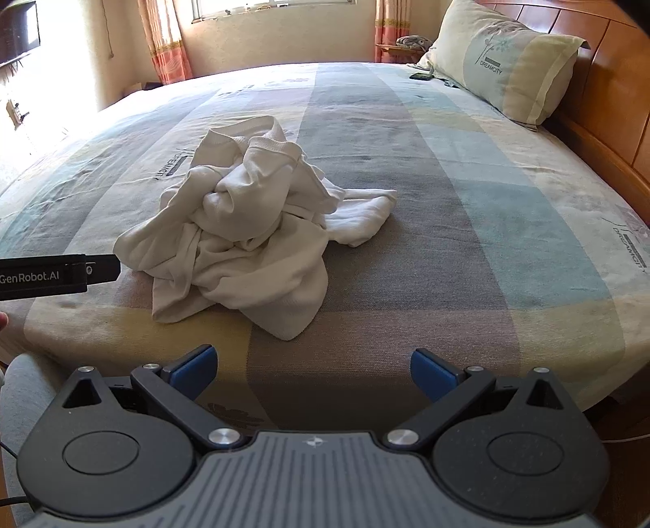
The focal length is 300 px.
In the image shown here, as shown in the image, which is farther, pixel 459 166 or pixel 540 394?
pixel 459 166

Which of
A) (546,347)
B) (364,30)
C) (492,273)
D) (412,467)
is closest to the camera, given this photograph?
(412,467)

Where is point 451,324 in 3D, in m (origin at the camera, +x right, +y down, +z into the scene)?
(0.119, 0.040, 0.244)

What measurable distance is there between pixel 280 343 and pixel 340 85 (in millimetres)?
891

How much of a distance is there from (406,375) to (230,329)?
15.1cm

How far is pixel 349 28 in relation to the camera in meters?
1.826

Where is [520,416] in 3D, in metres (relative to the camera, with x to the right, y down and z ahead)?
(0.050, 0.033, 0.055)

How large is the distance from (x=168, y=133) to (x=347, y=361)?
2.264 ft

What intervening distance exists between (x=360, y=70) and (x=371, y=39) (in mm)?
1317

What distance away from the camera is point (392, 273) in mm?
286

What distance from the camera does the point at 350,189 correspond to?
36.1 centimetres

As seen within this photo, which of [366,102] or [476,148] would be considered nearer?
[476,148]

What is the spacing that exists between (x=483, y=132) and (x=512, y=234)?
15.04 inches

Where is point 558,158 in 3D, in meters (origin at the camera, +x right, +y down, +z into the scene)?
(0.554, -0.274, 0.481)

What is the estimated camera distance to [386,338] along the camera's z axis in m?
0.241

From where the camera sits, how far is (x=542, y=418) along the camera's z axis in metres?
0.053

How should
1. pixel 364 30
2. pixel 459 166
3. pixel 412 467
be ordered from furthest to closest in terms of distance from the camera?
1. pixel 364 30
2. pixel 459 166
3. pixel 412 467

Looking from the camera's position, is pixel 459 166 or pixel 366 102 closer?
pixel 459 166

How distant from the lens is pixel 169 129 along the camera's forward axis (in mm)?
647

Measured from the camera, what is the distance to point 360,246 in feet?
1.027

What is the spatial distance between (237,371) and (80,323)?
0.684ft

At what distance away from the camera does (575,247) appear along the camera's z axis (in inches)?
11.44

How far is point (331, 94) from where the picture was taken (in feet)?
2.394
